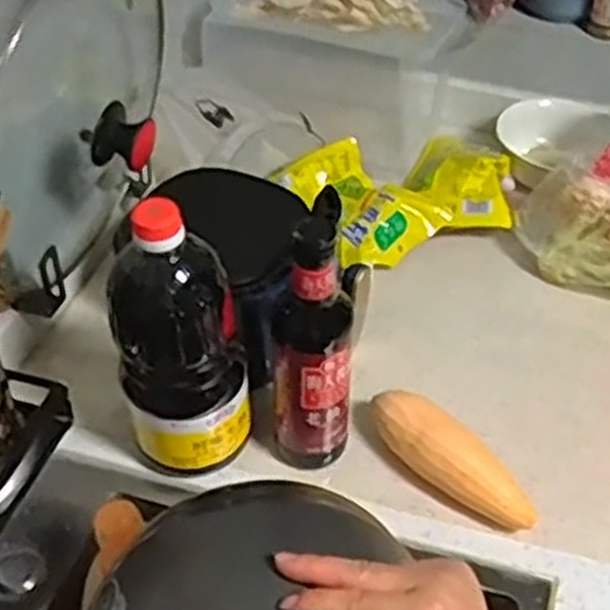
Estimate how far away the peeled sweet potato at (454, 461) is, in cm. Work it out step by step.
Edge pixels: (372, 399), (534, 527)
Real size ≈ 17.7 cm
Apparent size = √((534 − 372)² + (527 − 399)²) = 206 px
Focal length ≈ 880 px
Distance = focal length × real size ÷ apparent size = 880 × 17.7 ÷ 206 = 75.6 cm
